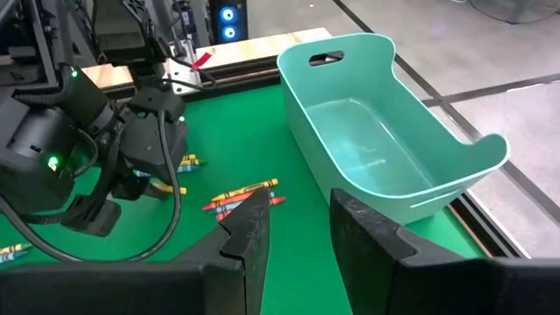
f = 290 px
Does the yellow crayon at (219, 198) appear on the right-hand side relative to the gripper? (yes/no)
no

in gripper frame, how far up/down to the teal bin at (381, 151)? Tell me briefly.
It's 9.1 cm down.

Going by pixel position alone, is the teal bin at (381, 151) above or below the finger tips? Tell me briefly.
The teal bin at (381, 151) appears above the finger tips in the 2D image.

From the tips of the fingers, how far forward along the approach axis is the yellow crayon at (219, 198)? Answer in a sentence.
Looking down the gripper's axis, the fingertips are behind the yellow crayon at (219, 198) by 24.1 cm.

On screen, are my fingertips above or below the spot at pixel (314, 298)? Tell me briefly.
The fingertips appear above the spot at pixel (314, 298) in the picture.

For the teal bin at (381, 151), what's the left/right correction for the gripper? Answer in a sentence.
The left/right displacement of the teal bin relative to the tool tip is 14.8 cm right.

